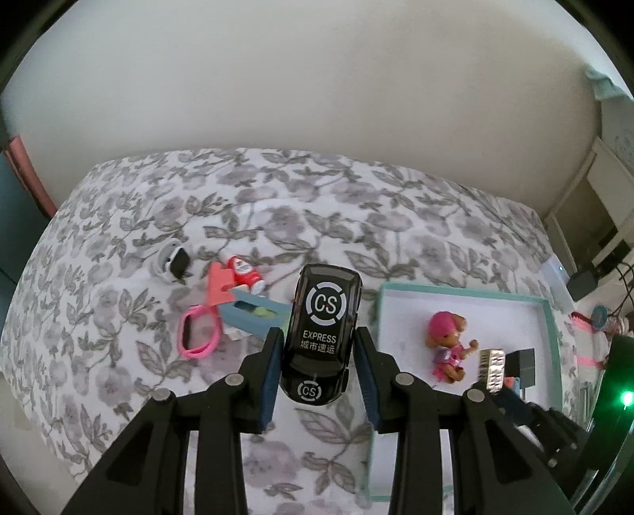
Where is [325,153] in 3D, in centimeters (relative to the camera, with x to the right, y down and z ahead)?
(1.9, -24.4, 45.5)

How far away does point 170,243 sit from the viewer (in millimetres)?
296

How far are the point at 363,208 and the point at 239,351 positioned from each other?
261 mm

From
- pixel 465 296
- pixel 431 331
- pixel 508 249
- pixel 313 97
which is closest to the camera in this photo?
pixel 431 331

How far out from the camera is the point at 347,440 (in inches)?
7.87

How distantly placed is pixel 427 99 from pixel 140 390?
2.043 feet

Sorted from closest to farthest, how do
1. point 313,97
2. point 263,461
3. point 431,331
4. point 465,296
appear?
1. point 263,461
2. point 431,331
3. point 465,296
4. point 313,97

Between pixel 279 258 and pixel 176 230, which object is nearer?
pixel 279 258

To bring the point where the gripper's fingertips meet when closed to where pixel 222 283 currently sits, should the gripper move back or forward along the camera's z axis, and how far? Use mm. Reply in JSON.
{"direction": "forward", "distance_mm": 116}

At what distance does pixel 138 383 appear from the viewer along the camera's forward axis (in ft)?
0.70

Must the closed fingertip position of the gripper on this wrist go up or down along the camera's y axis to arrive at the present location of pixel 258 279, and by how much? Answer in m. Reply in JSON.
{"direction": "up", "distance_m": 0.026}

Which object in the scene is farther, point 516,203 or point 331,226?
point 516,203

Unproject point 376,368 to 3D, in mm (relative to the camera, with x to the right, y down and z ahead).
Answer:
(24, 37, 88)

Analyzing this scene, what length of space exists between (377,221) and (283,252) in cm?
14.1

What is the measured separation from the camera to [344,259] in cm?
30.6

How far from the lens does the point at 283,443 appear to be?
197mm

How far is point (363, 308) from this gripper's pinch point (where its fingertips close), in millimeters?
155

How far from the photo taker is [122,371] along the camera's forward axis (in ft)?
0.71

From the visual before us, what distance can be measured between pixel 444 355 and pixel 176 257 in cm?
33.3

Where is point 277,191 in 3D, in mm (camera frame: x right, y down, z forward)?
(-61, -130, 372)

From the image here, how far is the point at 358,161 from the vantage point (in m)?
0.42

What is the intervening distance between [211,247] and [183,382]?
0.18 meters

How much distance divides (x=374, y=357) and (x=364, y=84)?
44.0 centimetres

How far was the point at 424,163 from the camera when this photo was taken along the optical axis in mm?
429

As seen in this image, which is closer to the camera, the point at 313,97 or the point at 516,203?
the point at 313,97

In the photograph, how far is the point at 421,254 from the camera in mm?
312

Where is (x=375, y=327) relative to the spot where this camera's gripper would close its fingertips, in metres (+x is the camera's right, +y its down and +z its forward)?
(0.067, 0.027, 0.132)
